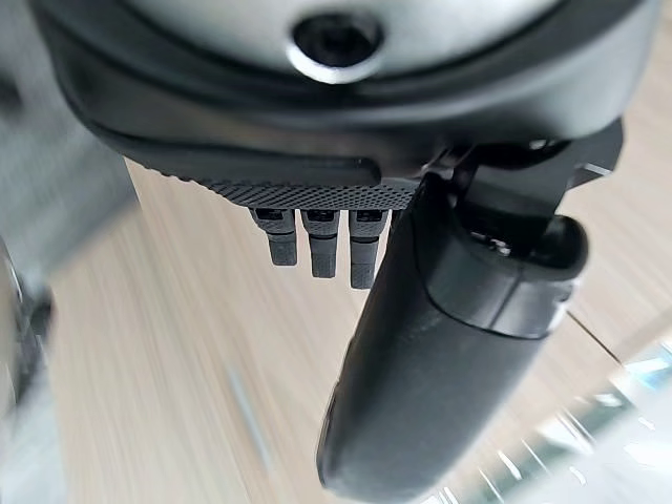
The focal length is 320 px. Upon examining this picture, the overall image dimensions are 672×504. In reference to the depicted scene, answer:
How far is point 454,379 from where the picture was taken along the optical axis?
0.06 metres

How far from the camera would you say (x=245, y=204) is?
11.0 centimetres

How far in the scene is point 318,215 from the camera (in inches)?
5.36

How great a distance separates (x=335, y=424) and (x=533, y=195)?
7.3cm

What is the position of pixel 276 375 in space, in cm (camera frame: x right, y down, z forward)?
(-11.3, 16.9, 48.2)

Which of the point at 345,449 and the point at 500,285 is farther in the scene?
the point at 345,449

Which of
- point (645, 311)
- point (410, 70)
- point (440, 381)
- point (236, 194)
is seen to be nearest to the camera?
point (410, 70)

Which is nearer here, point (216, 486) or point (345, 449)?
point (345, 449)

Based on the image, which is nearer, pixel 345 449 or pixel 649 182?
pixel 345 449

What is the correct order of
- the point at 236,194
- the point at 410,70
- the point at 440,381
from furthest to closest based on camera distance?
the point at 236,194, the point at 440,381, the point at 410,70

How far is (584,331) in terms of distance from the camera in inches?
14.50

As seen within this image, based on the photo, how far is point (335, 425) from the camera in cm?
8.7

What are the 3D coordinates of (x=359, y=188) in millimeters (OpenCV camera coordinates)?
(2, -21, 89)

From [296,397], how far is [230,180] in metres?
0.45

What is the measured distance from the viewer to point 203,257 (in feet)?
1.91

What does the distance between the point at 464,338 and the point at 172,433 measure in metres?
0.60

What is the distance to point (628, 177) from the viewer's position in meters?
0.39

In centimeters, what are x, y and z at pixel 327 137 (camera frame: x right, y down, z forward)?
(-0.4, -2.0, 5.0)

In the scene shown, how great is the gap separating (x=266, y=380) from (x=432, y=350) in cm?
47.4

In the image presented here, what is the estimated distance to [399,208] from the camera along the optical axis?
0.10 meters

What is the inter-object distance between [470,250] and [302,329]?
461 mm

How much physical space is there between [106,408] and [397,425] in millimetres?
699

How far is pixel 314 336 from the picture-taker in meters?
0.48
